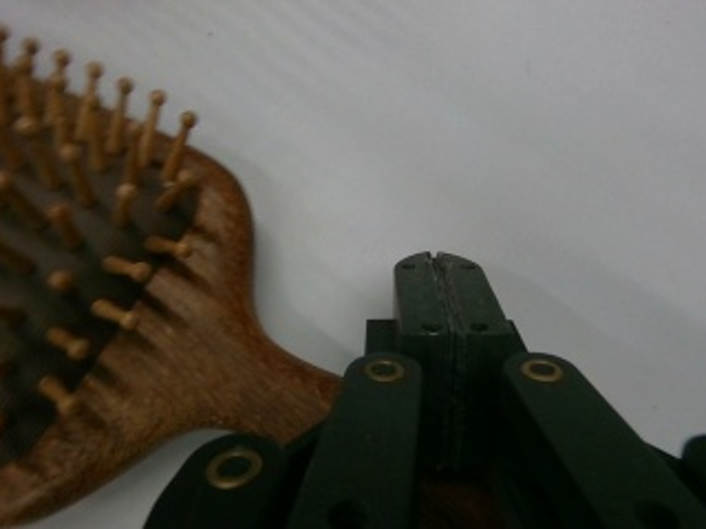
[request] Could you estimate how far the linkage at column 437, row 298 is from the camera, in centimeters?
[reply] 8.4 cm or so.
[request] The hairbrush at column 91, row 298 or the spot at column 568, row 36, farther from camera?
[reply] The spot at column 568, row 36, I'd say.
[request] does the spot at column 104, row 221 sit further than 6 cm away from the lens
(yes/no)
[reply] yes
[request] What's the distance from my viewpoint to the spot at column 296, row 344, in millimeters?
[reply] Looks like 104 mm.
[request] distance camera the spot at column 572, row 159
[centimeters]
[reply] Approximately 13.3 cm.
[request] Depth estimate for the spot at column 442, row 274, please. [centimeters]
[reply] That's 9.1 cm.
